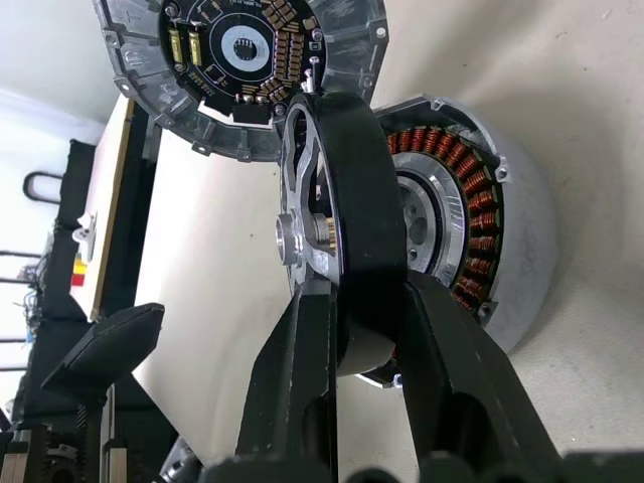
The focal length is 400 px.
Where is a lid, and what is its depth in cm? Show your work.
Pixel: (215, 69)
Opposite edges: (115, 81), (375, 81)
Size in pixels = 375 - 115 = 260 px
Actual size: about 8.4 cm
Depth = focal length * actual size / size in pixels = 400 * 8.4 / 260 = 12.9 cm
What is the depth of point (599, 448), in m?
0.10
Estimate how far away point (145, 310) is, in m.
0.18
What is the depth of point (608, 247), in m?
0.10
